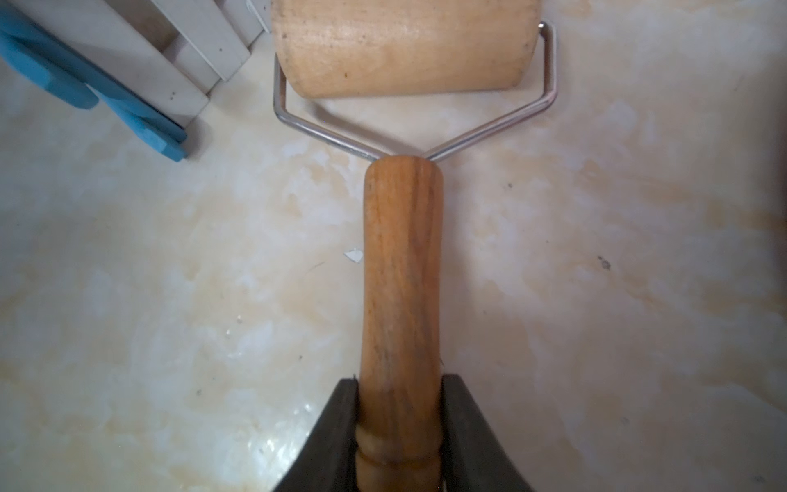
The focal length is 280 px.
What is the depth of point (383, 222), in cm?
9.2
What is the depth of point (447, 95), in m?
0.129
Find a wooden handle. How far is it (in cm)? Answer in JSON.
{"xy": [397, 431], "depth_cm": 7.6}
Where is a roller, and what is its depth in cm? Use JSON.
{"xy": [351, 46], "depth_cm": 10.5}
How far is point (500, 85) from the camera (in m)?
0.118
